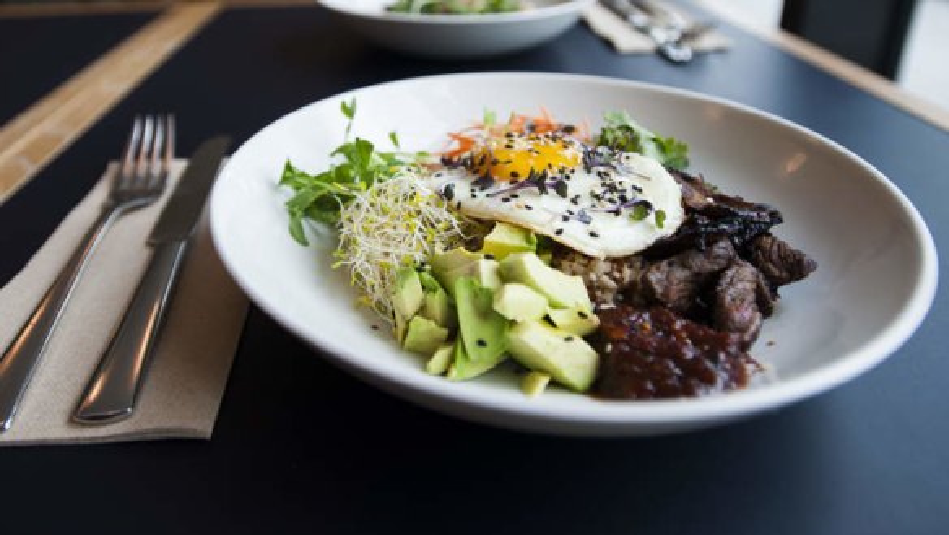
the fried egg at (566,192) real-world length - 0.099 m
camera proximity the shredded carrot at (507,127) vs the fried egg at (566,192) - the fried egg
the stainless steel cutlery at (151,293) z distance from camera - 0.364 m
